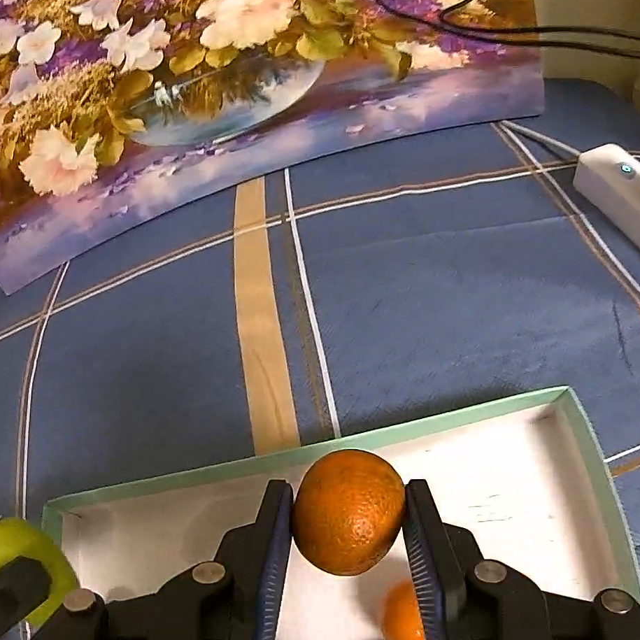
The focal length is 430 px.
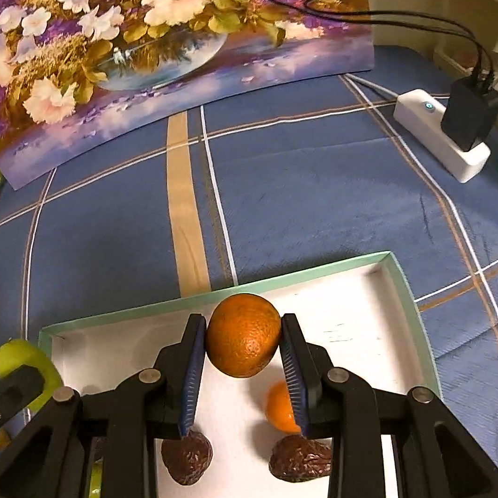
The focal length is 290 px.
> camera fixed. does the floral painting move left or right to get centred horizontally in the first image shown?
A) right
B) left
A)
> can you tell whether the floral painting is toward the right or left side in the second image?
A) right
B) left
B)
